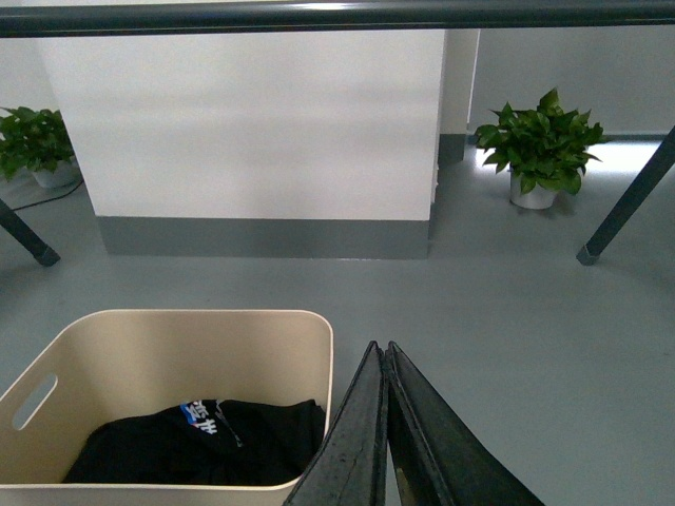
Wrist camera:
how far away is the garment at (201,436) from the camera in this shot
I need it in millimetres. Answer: Maybe 612 millimetres.
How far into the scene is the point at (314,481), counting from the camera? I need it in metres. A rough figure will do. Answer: The depth is 0.06 metres.
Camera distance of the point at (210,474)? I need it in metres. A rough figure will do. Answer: I'd estimate 0.56 metres.
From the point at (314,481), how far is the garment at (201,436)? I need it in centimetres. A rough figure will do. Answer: 63 centimetres or so.
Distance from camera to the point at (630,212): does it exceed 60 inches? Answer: No.
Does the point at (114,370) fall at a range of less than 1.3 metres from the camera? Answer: Yes.
